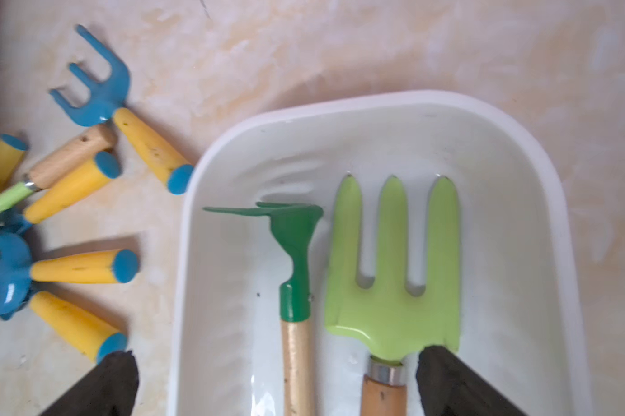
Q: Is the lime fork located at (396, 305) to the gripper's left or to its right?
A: right
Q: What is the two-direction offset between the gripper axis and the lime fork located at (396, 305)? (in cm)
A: right by 6.9 cm, down by 3.9 cm
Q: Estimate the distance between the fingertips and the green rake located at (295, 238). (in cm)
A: 8.5 cm
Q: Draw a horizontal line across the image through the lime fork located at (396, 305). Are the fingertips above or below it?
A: below
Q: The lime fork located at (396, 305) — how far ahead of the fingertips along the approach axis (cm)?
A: 6.9 cm
